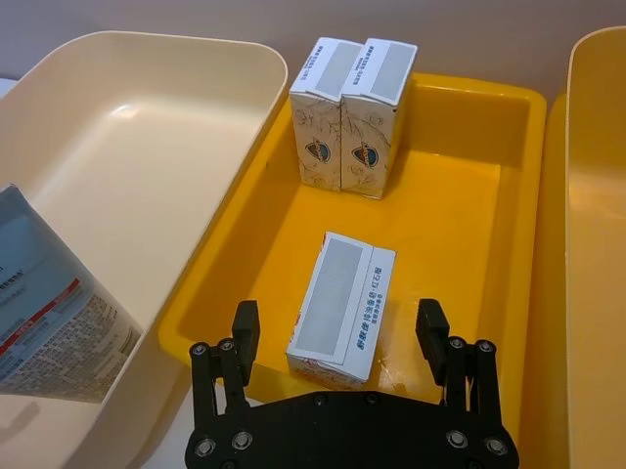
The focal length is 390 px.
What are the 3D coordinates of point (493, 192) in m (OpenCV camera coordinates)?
(0.142, -0.033, 0.304)

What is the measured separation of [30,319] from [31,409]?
159mm

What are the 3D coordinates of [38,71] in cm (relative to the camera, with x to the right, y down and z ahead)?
(-25.8, -15.2, 35.5)

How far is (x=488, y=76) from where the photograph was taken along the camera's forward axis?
277mm

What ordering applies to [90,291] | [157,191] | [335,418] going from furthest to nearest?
[157,191], [90,291], [335,418]

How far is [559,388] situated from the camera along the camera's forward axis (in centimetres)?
13.2

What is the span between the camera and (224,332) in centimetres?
25.5

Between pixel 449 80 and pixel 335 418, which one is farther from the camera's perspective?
pixel 449 80

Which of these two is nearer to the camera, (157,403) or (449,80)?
(157,403)

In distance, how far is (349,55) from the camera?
0.26 meters

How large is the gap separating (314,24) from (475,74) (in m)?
0.13

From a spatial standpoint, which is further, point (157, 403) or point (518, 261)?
point (157, 403)

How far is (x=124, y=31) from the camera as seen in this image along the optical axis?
1.169 feet

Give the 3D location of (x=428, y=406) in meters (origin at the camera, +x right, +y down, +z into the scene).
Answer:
(0.035, 0.053, 0.118)

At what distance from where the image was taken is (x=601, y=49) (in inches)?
8.84

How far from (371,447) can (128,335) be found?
0.507ft

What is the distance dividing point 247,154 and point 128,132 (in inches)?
8.46

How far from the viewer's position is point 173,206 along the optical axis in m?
0.34

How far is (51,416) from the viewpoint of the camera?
0.857 feet

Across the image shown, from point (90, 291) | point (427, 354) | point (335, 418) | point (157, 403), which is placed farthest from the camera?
point (157, 403)

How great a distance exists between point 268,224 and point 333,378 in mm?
144

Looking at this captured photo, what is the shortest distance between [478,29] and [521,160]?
0.304ft

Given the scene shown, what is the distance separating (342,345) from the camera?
6.19 inches
